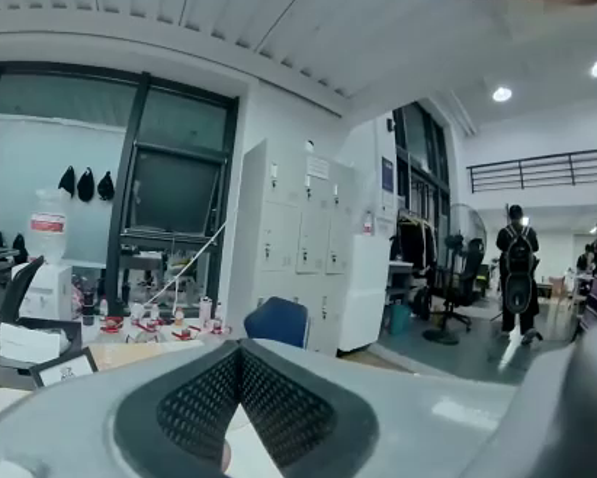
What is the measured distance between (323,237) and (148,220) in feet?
5.19

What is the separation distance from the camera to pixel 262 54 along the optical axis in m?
1.75

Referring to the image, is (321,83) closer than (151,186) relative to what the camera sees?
No

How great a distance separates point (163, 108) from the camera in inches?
65.95

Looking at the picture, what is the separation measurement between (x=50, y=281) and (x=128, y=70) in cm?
195.6

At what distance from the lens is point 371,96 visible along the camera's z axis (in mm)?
2231

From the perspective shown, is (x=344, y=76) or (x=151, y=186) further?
(x=344, y=76)

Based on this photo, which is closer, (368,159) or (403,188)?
(368,159)

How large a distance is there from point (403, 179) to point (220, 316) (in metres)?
4.02

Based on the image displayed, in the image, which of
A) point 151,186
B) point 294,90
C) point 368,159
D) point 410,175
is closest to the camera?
point 151,186

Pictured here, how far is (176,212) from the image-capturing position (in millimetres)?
1874

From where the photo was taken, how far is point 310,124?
225.5cm

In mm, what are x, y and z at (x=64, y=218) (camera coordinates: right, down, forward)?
(-1388, -118, 854)

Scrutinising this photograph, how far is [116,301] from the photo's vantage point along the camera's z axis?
4.453ft

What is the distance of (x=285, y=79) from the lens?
6.399 ft

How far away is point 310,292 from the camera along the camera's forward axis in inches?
65.20

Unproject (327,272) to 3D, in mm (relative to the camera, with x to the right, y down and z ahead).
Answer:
(231, 261, 1755)

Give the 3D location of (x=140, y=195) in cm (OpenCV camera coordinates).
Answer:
(-142.1, -40.4, 163.9)

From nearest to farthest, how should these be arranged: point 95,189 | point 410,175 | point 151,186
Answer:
point 95,189 → point 151,186 → point 410,175

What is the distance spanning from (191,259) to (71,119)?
174.0 cm

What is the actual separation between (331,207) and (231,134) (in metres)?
1.26

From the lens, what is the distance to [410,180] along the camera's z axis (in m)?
4.09

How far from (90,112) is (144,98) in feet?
1.76
